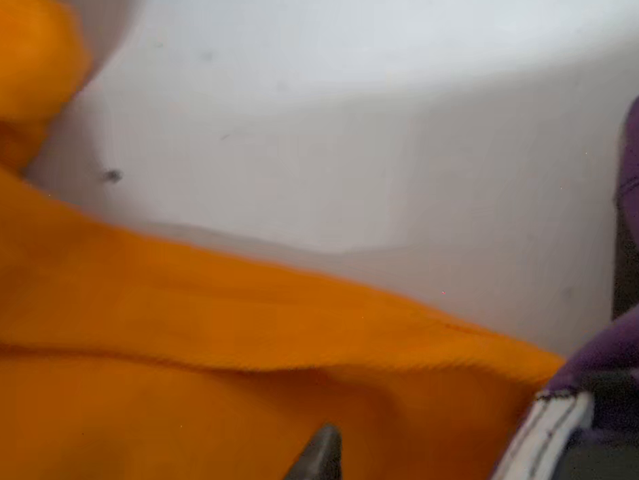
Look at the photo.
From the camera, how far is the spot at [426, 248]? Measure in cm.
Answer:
About 14.2 cm.
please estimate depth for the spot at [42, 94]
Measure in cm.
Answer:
It's roughly 17.1 cm from the lens.
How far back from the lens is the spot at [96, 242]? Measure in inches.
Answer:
The camera is 6.2 in from the spot at [96, 242].
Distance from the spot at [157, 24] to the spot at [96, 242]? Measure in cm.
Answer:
Around 7.3 cm, point to point.
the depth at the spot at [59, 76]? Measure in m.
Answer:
0.169 m.
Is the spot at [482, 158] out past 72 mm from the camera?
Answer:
yes
